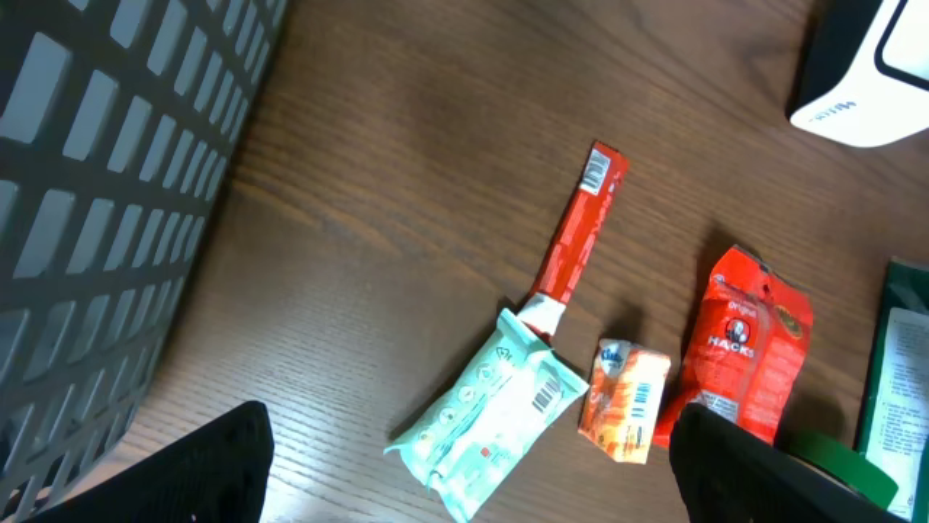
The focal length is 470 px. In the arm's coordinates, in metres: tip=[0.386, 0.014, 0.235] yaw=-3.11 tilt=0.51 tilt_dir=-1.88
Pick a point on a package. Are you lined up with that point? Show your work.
Package: pixel (749, 340)
Spot straight below the gripper: (402, 317)
Error right in the image ≈ 0.241 m
Error up in the image ≈ -0.015 m
Image right, in the arm's axes = (cos(yaw), sin(yaw)) = (cos(-3.11), sin(-3.11)) = (-1.000, -0.032)
Image up, in the arm's axes = (-sin(yaw), cos(yaw)) = (0.032, -1.000)
Move = error right × image right + error up × image up = 0.241 × (-1.000, -0.032) + (-0.015) × (0.032, -1.000) = (-0.241, 0.007) m
Goal = tip + move = (0.386, 0.014) + (-0.241, 0.007) = (0.145, 0.021) m
Length of the move = √((-0.241)² + 0.007²) = 0.241 m
Lined up (within 0.02 m)? 0.241 ≥ 0.02, so no
